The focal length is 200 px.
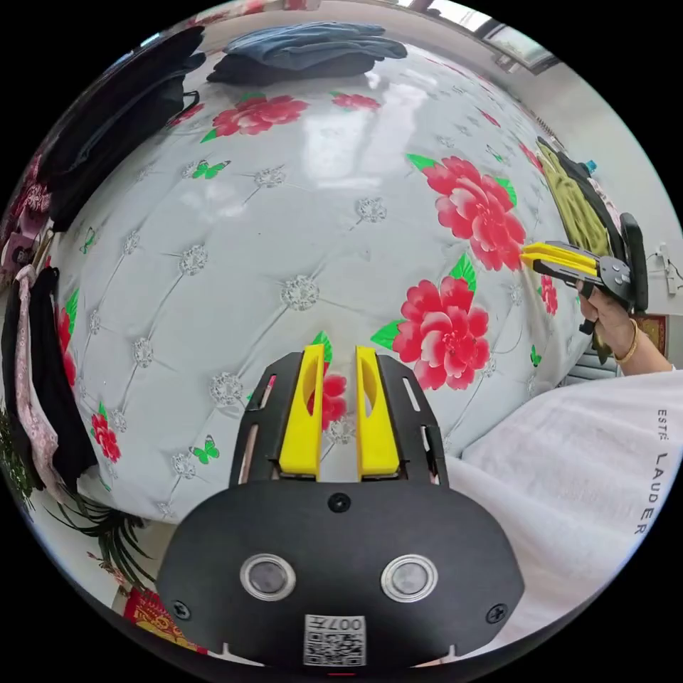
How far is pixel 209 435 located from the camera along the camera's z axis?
160 mm

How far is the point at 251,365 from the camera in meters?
0.165

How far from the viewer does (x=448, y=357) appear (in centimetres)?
18.9

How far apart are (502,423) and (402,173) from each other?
0.335 metres

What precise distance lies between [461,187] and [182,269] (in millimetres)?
341

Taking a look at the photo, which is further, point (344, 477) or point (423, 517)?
point (344, 477)

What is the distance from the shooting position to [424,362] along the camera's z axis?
7.33 inches

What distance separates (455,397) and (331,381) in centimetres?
13.4

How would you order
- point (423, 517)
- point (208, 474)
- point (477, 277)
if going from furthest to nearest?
point (477, 277) > point (208, 474) > point (423, 517)

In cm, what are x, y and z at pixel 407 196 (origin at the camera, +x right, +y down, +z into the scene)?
(7.0, -16.4, 17.6)

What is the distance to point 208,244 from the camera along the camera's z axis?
6.03 inches

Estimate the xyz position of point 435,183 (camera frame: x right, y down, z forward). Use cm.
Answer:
(11.1, -19.7, 17.9)

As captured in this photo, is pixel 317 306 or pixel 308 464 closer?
pixel 308 464

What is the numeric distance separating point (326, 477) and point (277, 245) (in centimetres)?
22.7

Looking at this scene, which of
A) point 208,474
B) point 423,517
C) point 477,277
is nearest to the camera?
point 423,517

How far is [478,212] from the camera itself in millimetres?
188

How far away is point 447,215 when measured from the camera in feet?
0.600

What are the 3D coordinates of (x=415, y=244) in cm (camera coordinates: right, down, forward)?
(7.3, -10.3, 18.0)

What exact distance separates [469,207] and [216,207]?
0.295 metres

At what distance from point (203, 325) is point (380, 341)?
0.164 m

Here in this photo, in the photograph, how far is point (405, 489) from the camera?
0.048 meters

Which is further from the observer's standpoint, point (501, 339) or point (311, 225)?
point (501, 339)

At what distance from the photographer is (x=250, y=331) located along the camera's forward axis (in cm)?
16.4
